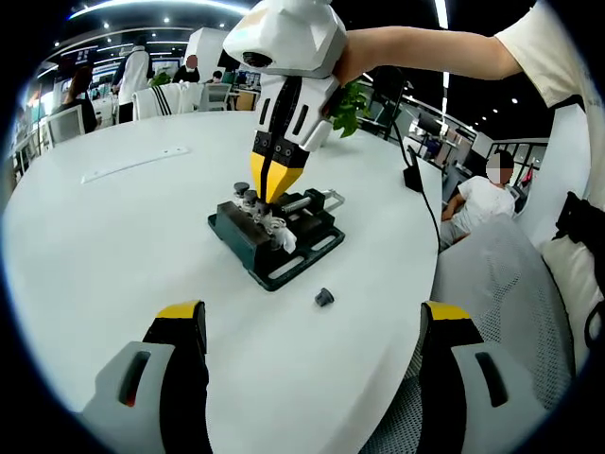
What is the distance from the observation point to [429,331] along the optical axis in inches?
2.68

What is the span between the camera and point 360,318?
194 mm

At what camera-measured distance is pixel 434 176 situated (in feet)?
3.275

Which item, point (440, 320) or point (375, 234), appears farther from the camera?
point (375, 234)

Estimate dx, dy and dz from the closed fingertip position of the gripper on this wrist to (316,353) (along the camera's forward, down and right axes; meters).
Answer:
(0.036, 0.061, 0.003)

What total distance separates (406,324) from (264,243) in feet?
0.631

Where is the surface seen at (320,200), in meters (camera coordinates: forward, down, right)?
(0.294, -0.029, 0.017)

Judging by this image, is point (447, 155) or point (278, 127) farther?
point (447, 155)

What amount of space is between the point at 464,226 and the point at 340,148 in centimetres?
84.7

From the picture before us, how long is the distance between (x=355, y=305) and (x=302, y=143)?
0.582 ft

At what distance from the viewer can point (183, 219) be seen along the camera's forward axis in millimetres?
236

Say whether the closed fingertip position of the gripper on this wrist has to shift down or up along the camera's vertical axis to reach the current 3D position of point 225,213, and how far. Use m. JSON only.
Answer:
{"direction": "up", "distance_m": 0.066}

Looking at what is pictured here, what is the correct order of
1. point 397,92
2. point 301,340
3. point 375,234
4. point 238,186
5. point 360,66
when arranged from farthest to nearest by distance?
point 397,92 > point 375,234 > point 238,186 > point 301,340 > point 360,66

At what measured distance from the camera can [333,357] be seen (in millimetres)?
151

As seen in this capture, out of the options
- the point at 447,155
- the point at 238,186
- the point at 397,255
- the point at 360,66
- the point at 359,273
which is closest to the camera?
the point at 360,66

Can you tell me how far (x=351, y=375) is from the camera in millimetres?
138

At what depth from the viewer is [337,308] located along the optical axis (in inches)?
7.81

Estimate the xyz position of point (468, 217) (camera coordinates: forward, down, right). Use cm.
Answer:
(88.9, -1.9, 92.4)

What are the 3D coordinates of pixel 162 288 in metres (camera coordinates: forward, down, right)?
(0.152, 0.068, -0.148)

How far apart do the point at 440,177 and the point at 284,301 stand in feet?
4.154

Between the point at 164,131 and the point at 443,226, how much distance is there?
4.745 feet

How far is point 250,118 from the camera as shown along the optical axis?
91.5 cm

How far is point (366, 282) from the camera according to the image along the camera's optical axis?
0.790 ft

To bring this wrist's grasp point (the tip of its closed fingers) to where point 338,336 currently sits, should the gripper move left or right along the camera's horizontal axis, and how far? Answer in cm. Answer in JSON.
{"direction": "right", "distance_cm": 2.6}

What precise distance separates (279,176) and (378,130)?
174.1 centimetres

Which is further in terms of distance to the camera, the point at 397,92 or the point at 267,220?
the point at 397,92

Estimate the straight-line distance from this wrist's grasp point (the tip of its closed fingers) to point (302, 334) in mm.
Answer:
69
